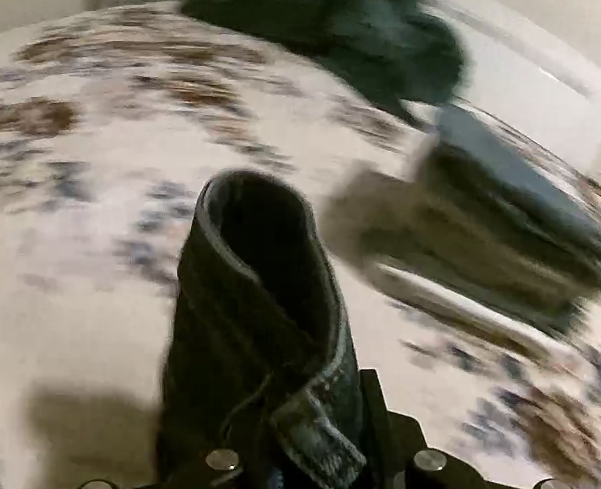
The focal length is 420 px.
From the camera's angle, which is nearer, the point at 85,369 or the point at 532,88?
the point at 85,369

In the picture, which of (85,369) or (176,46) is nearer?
(85,369)

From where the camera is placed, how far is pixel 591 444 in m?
0.393

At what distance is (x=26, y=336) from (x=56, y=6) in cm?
133.2

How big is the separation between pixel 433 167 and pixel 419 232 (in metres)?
0.080

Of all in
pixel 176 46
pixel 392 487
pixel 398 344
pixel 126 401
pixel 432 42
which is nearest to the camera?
pixel 392 487

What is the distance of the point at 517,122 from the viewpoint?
169.8 centimetres

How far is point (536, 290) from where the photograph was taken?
1.448 ft

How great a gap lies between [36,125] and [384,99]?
0.793 m

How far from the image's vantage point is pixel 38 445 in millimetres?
239

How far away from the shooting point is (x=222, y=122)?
0.645 metres

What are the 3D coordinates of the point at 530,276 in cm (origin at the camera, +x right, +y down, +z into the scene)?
(26.7, 3.4, 43.0)

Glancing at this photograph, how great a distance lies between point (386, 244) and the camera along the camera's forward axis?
1.593 ft

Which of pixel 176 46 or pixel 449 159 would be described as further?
pixel 176 46

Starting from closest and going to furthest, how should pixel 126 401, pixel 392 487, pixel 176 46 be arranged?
1. pixel 392 487
2. pixel 126 401
3. pixel 176 46

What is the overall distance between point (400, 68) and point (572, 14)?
1157 millimetres

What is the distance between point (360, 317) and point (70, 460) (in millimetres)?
316

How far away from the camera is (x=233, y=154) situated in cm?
58.7

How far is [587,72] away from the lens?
1.448m

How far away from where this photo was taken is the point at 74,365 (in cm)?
29.5

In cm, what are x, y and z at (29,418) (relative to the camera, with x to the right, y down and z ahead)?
(-21.2, 13.0, 25.0)

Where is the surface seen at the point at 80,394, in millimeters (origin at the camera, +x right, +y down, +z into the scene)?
(-175, 115, 280)

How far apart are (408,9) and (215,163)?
40.19 inches
